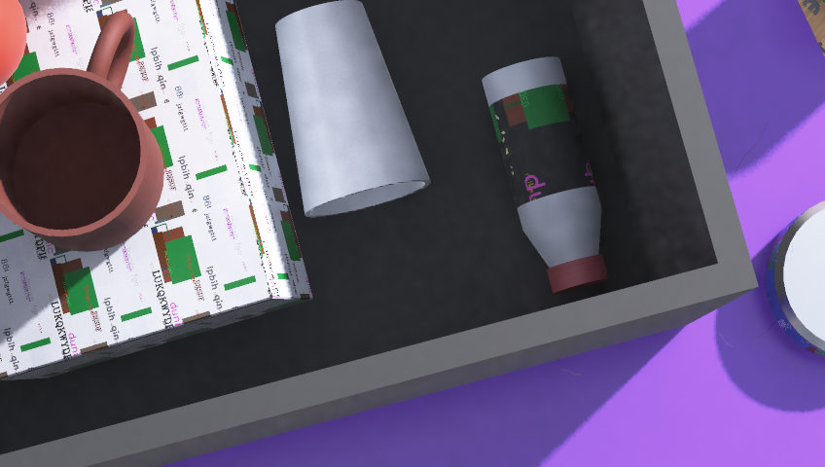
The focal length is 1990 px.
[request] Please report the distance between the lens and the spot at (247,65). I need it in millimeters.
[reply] 1020 millimeters
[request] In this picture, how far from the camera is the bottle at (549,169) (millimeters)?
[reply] 1021 millimeters
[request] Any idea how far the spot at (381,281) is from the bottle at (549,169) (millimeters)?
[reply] 110 millimeters
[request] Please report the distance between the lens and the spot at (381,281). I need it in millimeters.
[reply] 1057 millimeters
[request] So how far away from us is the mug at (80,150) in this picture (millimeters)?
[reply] 967 millimeters
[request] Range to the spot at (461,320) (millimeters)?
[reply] 1055 millimeters
